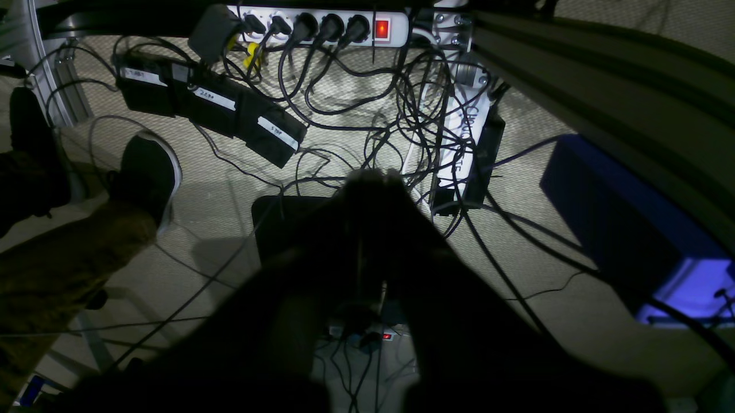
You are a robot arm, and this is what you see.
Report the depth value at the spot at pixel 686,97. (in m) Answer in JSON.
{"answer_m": 0.141}

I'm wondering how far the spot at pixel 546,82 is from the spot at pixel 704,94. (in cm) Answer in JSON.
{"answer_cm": 13.4}

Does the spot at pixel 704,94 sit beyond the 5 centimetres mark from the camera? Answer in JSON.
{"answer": true}

